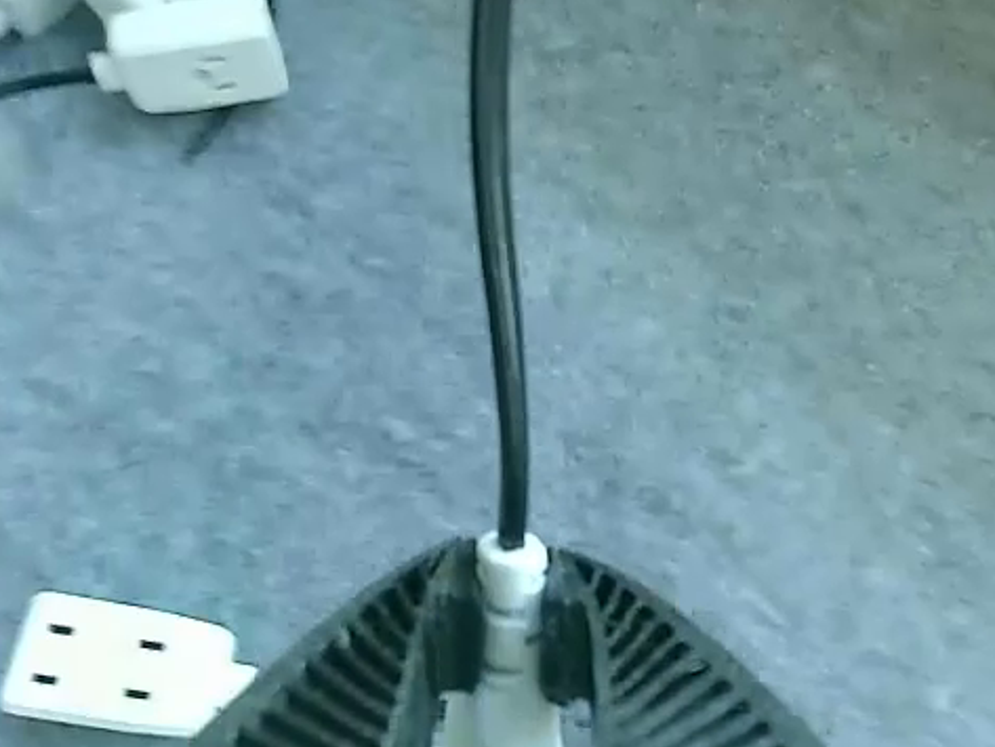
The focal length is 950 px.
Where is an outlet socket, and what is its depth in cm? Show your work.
Position in the image: (112, 663)
Edge pixels: (118, 731), (139, 607)
Apparent size = sqrt((139 - 118)**2 + (731 - 607)**2) = 126 px
Real size ~ 2.9 cm
Depth = focal length * real size / apparent size = 950 * 2.9 / 126 = 21.9 cm
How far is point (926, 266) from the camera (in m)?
0.335
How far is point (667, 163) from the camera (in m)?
0.335
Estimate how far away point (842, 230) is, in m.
0.335
